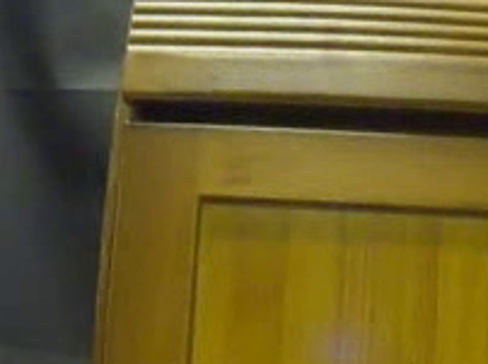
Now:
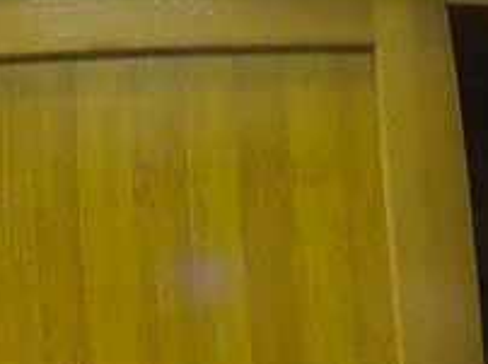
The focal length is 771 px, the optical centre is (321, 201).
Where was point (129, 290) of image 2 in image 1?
out of view
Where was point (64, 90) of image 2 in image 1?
[428, 242]
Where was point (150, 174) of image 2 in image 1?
out of view
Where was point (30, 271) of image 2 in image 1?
out of view
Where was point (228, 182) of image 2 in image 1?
out of view
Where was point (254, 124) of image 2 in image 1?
out of view
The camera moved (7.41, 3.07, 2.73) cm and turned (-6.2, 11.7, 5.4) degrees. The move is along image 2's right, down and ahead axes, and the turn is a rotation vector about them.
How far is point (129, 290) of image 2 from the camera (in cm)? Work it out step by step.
Match in image 1: out of view, so can't triangulate
Estimated depth ≈ 26.4 cm
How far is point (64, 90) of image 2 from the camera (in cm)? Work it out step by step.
Match in image 1: (428, 242)
Lens distortion: too large to triangulate
Estimated depth ≈ 26.5 cm
